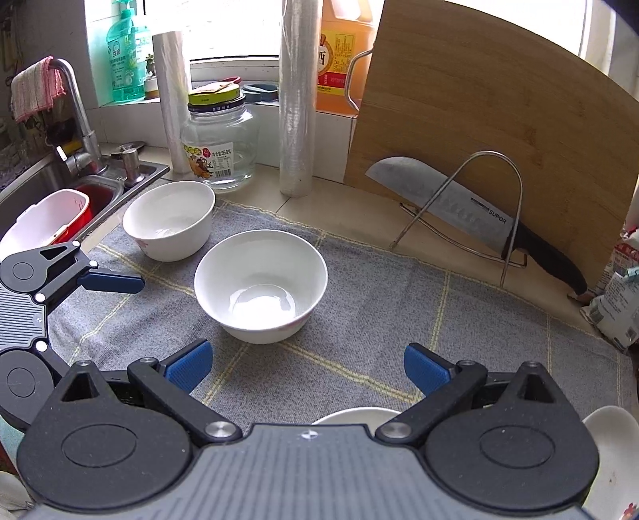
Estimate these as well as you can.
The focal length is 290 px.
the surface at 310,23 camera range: 235 millimetres
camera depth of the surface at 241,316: 261 millimetres
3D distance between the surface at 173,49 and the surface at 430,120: 361 millimetres
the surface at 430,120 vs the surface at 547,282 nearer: the surface at 430,120
